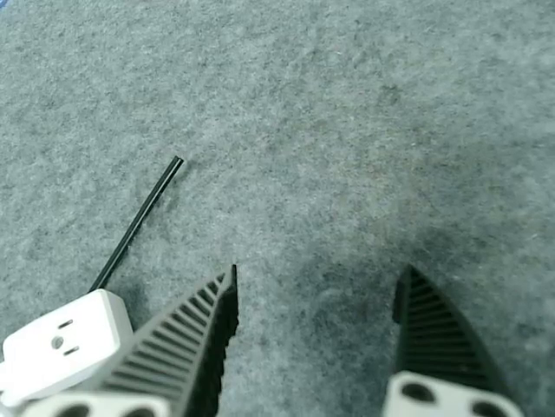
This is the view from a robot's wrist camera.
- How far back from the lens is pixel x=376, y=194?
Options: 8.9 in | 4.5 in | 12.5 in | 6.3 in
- 6.3 in
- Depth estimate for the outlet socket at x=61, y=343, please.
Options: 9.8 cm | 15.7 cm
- 15.7 cm
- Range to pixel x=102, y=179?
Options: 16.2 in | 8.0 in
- 8.0 in
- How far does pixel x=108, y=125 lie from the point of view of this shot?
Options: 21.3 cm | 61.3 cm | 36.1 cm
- 21.3 cm
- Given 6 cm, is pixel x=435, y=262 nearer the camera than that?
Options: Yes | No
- No
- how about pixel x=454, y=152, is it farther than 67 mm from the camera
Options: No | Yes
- Yes
